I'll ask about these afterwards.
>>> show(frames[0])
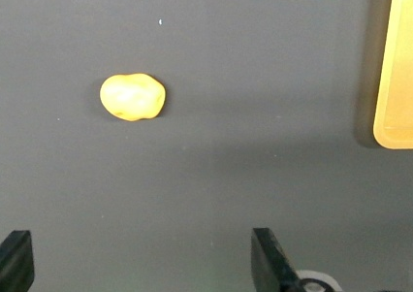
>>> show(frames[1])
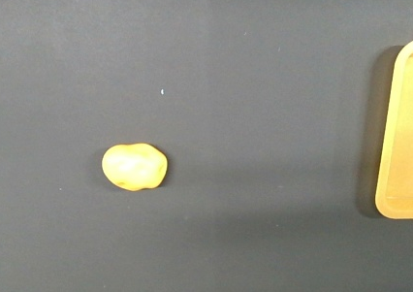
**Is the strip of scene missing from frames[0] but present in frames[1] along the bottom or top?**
top

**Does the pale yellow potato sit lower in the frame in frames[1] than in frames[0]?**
yes

